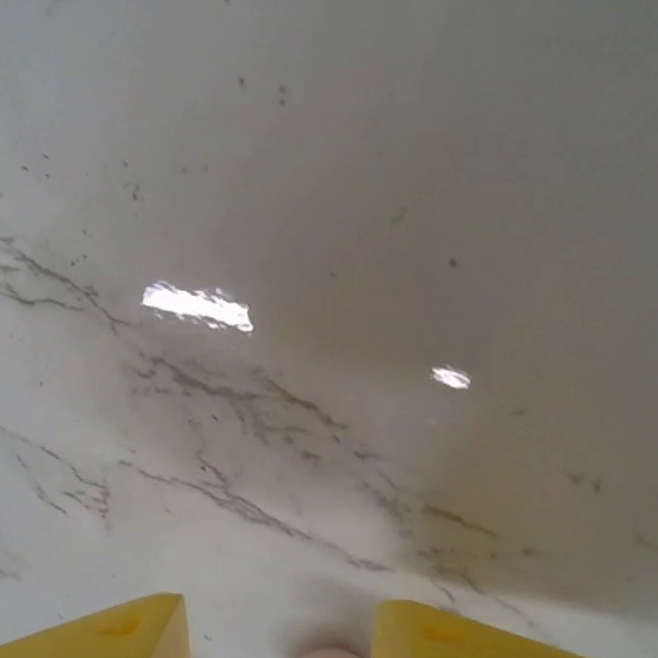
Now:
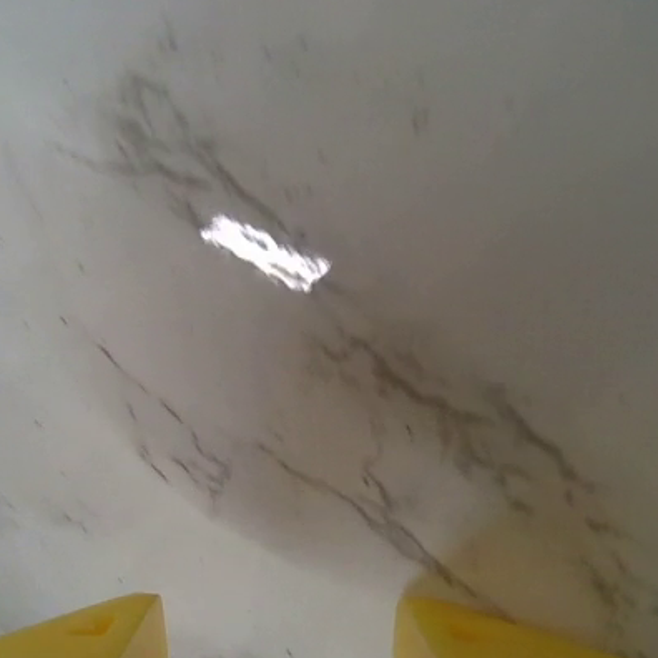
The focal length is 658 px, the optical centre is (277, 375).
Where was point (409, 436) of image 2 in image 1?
[217, 422]
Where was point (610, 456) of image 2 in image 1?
[346, 398]
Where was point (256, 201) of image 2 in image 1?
[53, 273]
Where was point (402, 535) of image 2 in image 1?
[244, 505]
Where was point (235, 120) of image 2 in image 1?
[19, 218]
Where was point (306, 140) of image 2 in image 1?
[70, 222]
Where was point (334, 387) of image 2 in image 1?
[154, 399]
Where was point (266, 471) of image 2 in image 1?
[133, 481]
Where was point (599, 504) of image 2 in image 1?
[355, 437]
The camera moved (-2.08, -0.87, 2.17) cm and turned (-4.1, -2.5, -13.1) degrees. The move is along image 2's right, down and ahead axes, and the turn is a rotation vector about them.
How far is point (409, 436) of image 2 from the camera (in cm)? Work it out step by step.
Match in image 1: (217, 422)
Lens distortion: small
Without the rotation = (217, 422) rotated by (4.1, 2.5, 13.1) degrees = (242, 364)
Disparity in x = 242 - 409 = -167 px
Pixels from centre = 242 - 277 = -35 px
Depth = (focal length * move right - pixels from centre * move ahead) / disparity = (658 * (-2.08) - (-35) * 2.17) / (-167) = (-1368.64 - (-75.95)) / (-167) = -1292.69 / (-167) = 7.7 cm
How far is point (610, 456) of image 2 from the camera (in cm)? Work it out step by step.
Match in image 1: (346, 398)
Lens distortion: small
Without the rotation = (346, 398) rotated by (4.1, 2.5, 13.1) degrees = (373, 370)
Disparity in x = 373 - 610 = -237 px
Pixels from centre = 373 - 277 = 96 px
Depth = (focal length * move right - pixels from centre * move ahead) / disparity = (658 * (-2.08) - 96 * 2.17) / (-237) = (-1368.64 - 208.32) / (-237) = -1576.96 / (-237) = 6.7 cm
